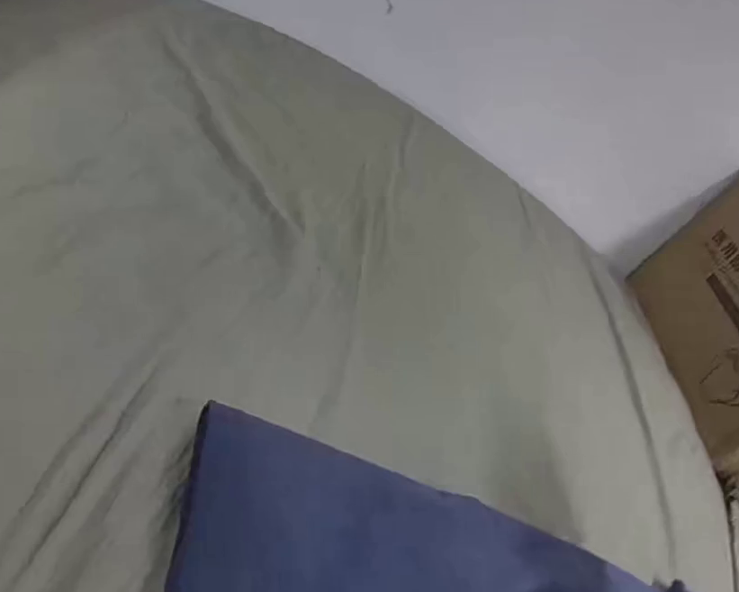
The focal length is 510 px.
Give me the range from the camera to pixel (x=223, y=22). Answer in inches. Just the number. 31.5
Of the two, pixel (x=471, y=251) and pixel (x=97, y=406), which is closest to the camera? pixel (x=97, y=406)
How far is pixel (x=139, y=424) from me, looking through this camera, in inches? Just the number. 8.5
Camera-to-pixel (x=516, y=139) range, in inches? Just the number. 44.3
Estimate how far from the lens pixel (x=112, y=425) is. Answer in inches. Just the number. 8.1
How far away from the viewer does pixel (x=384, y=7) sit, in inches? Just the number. 37.0
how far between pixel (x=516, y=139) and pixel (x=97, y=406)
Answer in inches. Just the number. 43.4
